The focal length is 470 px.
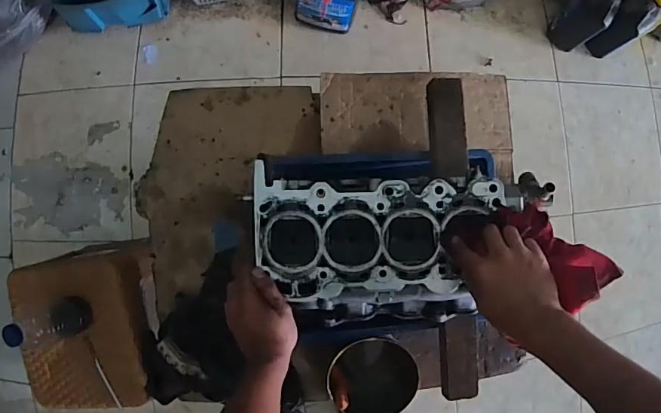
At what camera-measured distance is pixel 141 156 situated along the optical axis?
127.0 centimetres

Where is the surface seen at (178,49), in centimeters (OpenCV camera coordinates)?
(-48.0, -45.7, 130.4)

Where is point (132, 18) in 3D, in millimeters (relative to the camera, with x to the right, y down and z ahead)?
(-629, -542, 1235)

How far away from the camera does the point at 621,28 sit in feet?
3.94

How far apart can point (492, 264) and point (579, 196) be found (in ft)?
3.52

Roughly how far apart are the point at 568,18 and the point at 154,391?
1539 millimetres

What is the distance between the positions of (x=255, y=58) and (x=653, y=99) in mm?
1472

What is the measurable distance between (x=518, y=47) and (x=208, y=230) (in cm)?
116.2

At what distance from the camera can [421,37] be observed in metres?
1.36

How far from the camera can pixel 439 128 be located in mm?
715

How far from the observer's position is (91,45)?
1.26 m

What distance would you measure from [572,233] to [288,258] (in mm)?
1110

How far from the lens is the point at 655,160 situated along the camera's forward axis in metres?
1.42

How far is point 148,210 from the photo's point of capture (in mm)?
864

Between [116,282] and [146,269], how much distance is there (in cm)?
10.4

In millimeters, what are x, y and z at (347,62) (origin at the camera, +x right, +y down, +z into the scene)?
(45, -431, 1354)

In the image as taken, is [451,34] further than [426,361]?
Yes

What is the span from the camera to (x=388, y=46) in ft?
4.45

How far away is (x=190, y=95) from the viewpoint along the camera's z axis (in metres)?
0.92
